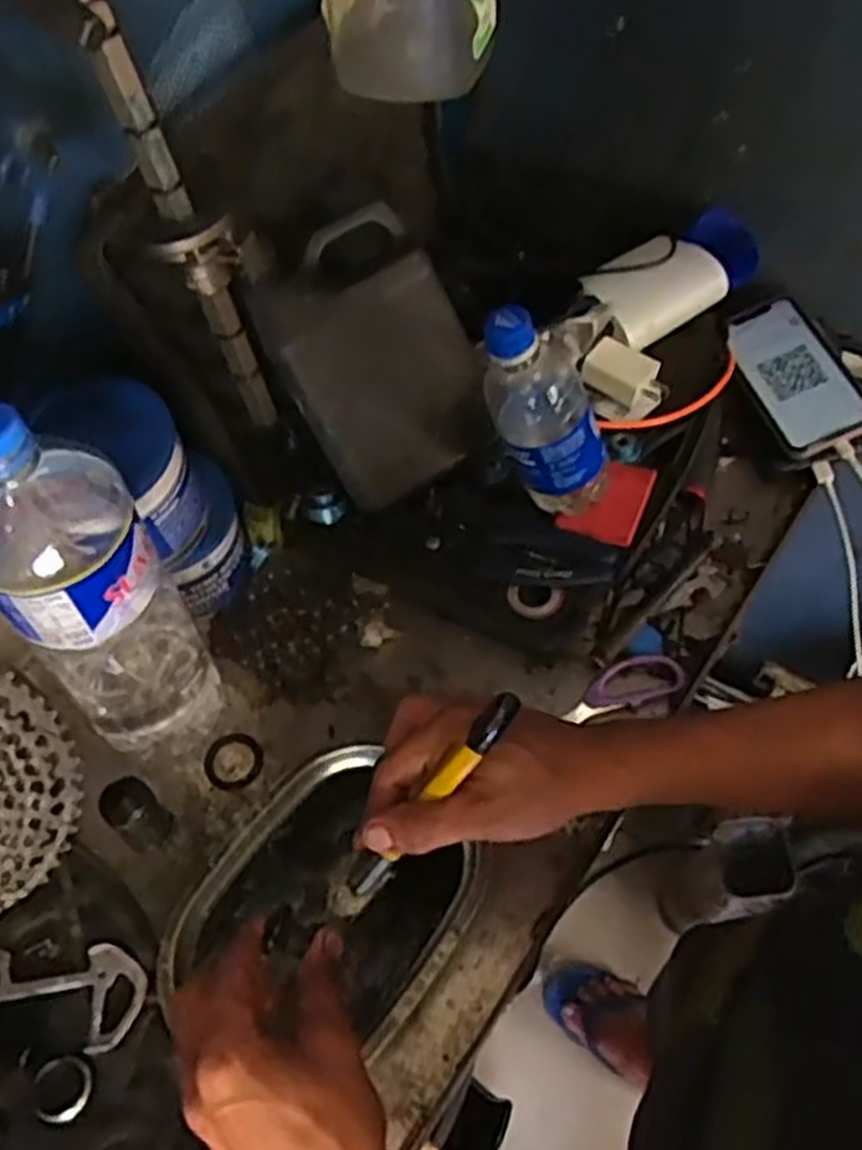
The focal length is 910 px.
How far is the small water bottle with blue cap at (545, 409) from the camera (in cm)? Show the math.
Edge pixels: (501, 307), (580, 510)
Actual size ≈ 14.8 cm
Apparent size = √((580 - 501)² + (510 - 307)²) = 218 px
Depth = focal length · actual size / apparent size = 910 · 14.8 / 218 = 61.8 cm
